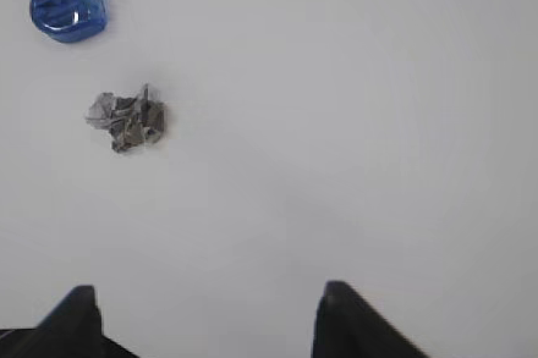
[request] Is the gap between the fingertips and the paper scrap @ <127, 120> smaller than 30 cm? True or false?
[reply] True.
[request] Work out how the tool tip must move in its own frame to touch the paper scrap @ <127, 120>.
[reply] Left: 3.9 cm, down: 3.5 cm, forward: 21.2 cm.
